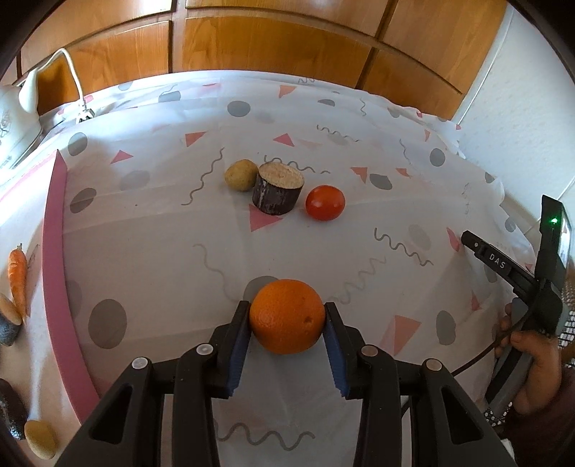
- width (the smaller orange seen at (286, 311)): 1.4 inches
